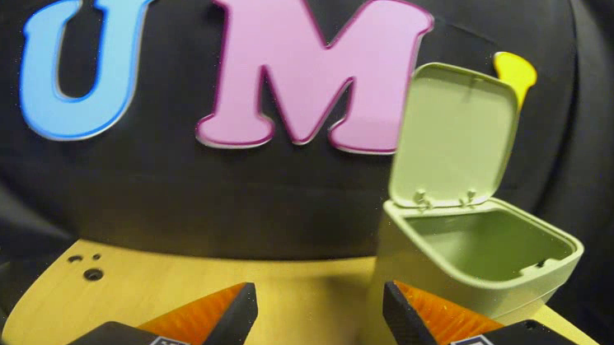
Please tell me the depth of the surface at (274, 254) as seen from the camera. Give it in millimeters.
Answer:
The camera is 551 millimeters from the surface at (274, 254).
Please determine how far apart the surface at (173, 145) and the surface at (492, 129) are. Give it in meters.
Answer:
My estimate is 0.484 meters.
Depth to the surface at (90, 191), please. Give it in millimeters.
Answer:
399 millimeters.
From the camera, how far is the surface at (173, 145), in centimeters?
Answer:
The surface at (173, 145) sits about 39.5 centimeters away.
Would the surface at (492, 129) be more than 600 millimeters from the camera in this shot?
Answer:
No
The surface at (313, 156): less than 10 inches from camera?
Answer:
No
